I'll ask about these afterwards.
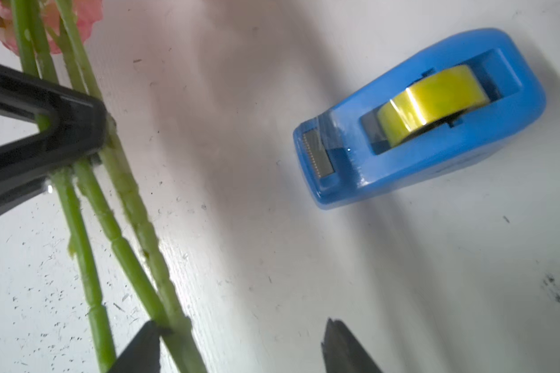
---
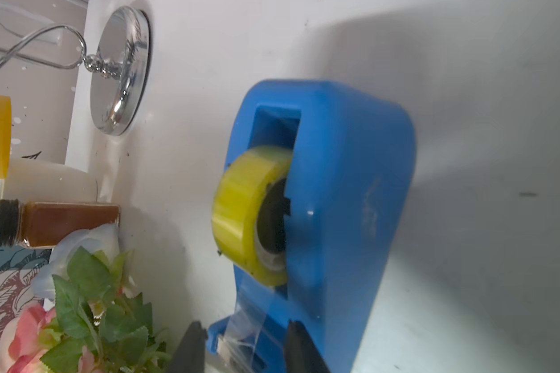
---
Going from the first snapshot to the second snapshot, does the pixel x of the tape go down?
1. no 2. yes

2

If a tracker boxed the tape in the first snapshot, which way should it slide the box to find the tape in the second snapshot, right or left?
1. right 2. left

2

